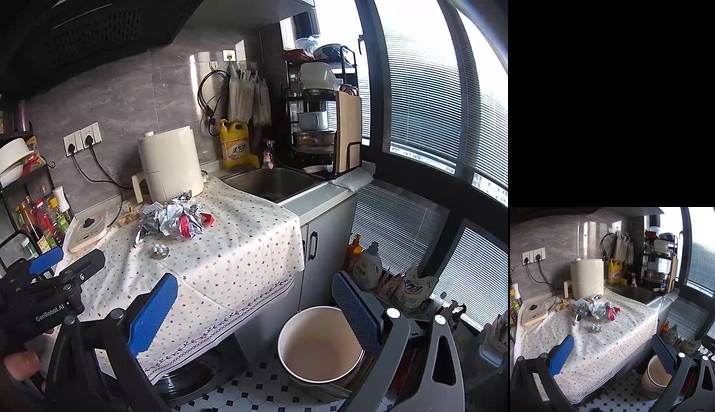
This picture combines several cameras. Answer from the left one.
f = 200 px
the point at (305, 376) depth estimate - 18.7 inches
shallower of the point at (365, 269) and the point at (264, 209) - The point at (264, 209)
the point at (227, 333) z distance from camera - 20.7 inches
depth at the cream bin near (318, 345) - 21.7 inches
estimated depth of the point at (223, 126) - 32.4 inches
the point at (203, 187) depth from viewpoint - 28.0 inches
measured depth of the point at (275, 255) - 19.5 inches
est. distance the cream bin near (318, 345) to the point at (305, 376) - 4.9 inches
